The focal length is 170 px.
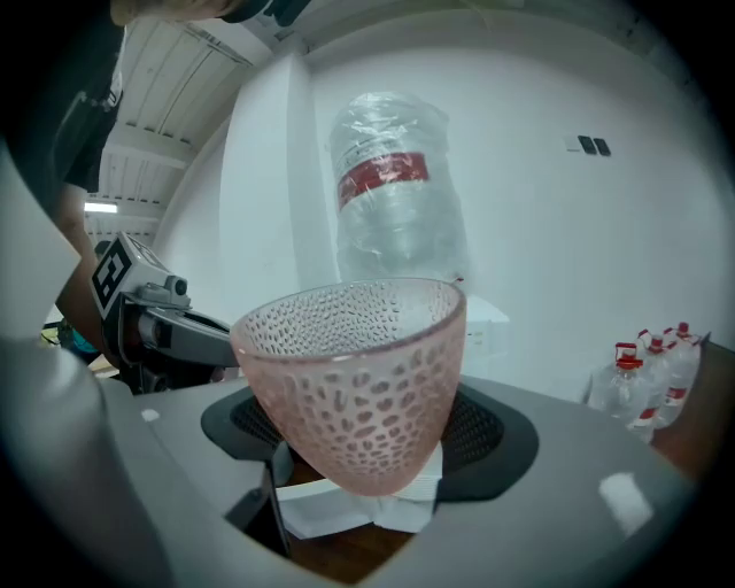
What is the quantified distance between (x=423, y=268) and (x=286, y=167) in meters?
0.667

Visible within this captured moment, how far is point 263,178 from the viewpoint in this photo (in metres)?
0.605

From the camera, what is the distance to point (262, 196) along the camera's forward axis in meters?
0.610

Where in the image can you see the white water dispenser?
(496, 318)

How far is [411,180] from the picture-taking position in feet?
0.847

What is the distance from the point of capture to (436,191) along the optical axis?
27.5 centimetres

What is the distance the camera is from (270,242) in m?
0.607

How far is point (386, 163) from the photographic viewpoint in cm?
26.8

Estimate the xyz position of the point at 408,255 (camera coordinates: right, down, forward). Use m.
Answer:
(0.068, -0.061, 0.290)

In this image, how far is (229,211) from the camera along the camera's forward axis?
2.333 feet

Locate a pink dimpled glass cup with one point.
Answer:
[350, 380]

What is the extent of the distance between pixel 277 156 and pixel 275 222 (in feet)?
0.993

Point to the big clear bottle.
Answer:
(396, 185)

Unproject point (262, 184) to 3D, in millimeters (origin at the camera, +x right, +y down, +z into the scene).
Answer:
(-454, -457, 608)

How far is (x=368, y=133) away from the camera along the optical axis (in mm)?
277
